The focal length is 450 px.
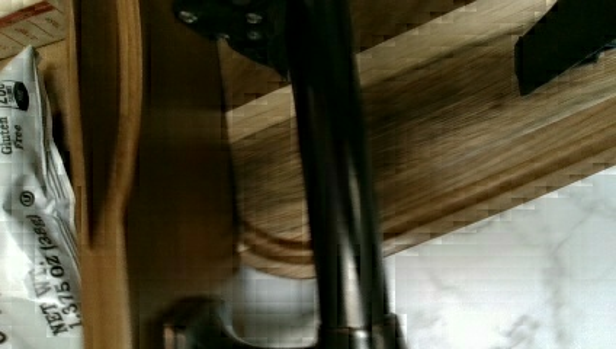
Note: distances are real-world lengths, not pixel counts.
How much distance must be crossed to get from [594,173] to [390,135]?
3.49 inches

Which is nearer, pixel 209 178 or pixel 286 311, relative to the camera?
pixel 209 178

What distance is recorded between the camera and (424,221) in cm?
19.6

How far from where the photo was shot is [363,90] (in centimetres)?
20.3

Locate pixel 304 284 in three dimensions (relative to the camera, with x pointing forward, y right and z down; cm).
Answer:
(20.8, -0.5, 5.3)

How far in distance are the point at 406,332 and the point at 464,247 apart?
46 millimetres

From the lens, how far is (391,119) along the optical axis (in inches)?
7.86

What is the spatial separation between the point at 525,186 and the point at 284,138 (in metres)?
0.11

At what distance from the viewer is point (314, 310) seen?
207 mm

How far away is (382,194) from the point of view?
0.650 ft

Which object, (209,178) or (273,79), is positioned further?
(273,79)

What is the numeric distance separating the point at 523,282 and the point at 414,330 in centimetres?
5.2

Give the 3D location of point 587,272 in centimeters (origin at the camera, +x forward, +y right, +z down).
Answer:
(19.5, 11.8, 4.5)

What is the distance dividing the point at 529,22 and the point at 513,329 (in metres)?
0.13

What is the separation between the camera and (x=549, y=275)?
0.20m

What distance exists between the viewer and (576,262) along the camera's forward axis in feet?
0.64

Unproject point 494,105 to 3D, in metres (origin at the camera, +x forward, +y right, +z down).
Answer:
(0.196, 0.078, -0.028)

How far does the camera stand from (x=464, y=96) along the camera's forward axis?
7.76 inches

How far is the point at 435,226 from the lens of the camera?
196mm
